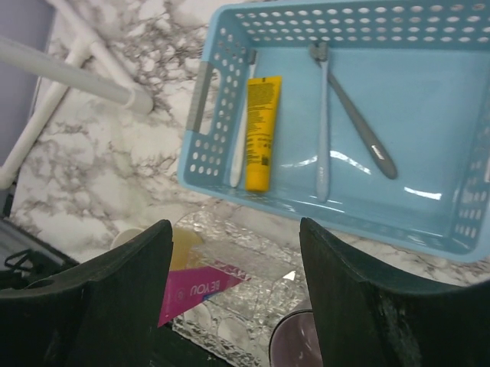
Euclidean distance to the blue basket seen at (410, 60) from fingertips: 29.2 centimetres
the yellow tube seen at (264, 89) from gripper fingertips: 27.3 centimetres
